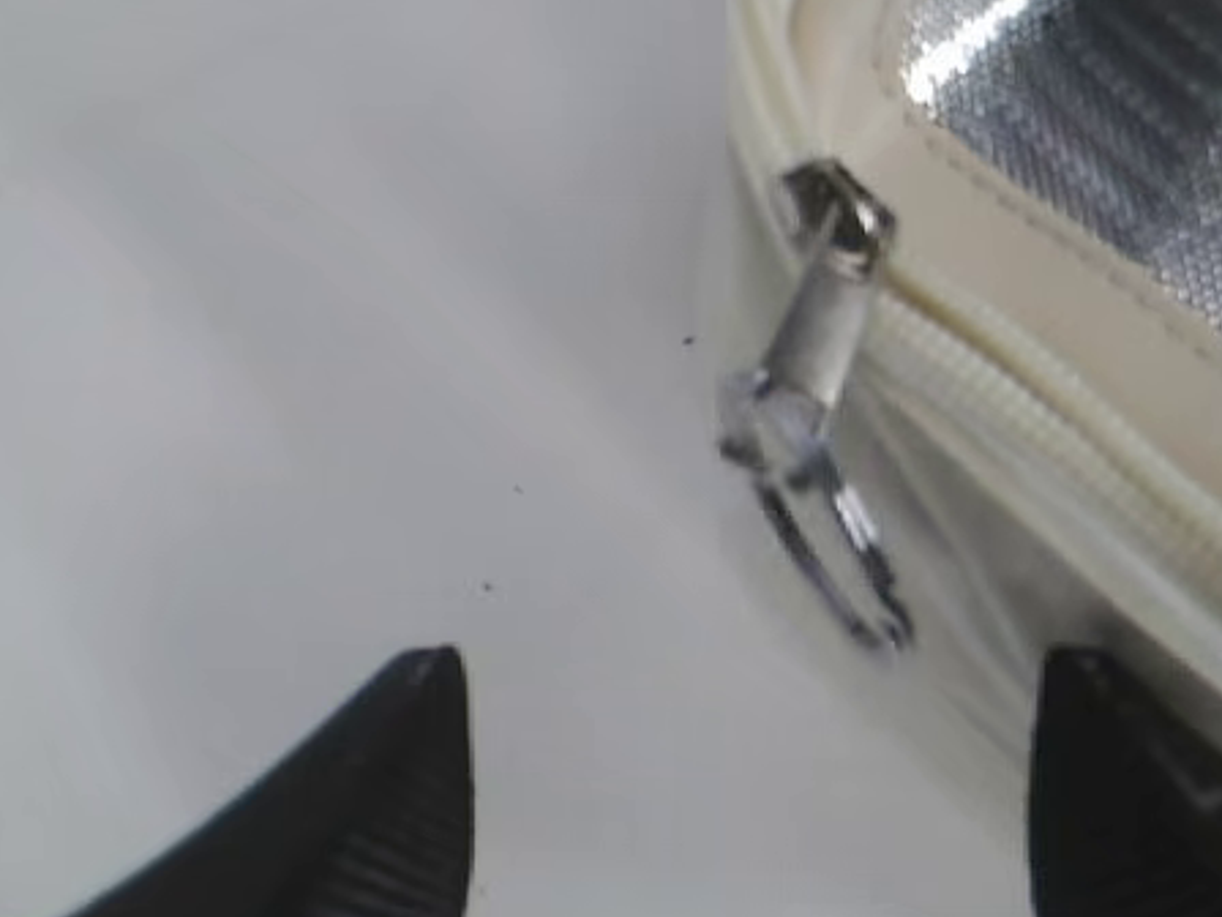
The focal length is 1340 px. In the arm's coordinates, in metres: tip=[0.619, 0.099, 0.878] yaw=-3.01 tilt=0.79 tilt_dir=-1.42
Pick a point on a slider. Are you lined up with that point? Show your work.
Slider: at (836, 219)
Where the gripper would land if lowered straight down: (751, 867)
Gap right in the image ~ 0.007 m
Gap up in the image ~ 0.041 m
Image right, in the arm's axes = (cos(yaw), sin(yaw)) = (cos(-3.01), sin(-3.01)) = (-0.991, -0.131)
Image up, in the arm's axes = (-sin(yaw), cos(yaw)) = (0.131, -0.991)
Move = gap right * image right + gap up * image up = 0.007 * (-0.991, -0.131) + 0.041 * (0.131, -0.991) = (-0.002, -0.042) m
Target = tip + move = (0.619, 0.099) + (-0.002, -0.042) = (0.617, 0.057) m
Distance to move = sqrt((-0.002)**2 + (-0.042)**2) = 0.042 m
Lined up (within 0.02 m)? 0.042 >= 0.02, so no
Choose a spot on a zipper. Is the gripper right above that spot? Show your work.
Zipper: at (1130, 508)
Where the gripper would land if lowered straight down: (751, 867)
Gap right in the image ~ 0.029 m
Gap up in the image ~ 0.016 m
Image right, in the arm's axes = (cos(yaw), sin(yaw)) = (cos(-3.01), sin(-3.01)) = (-0.991, -0.131)
Image up, in the arm's axes = (-sin(yaw), cos(yaw)) = (0.131, -0.991)
Move = gap right * image right + gap up * image up = 0.029 * (-0.991, -0.131) + 0.016 * (0.131, -0.991) = (-0.027, -0.020) m
Target = tip + move = (0.619, 0.099) + (-0.027, -0.020) = (0.592, 0.079) m
Distance to move = sqrt((-0.027)**2 + (-0.020)**2) = 0.034 m
Lined up (within 0.02 m)? 0.034 >= 0.02, so no
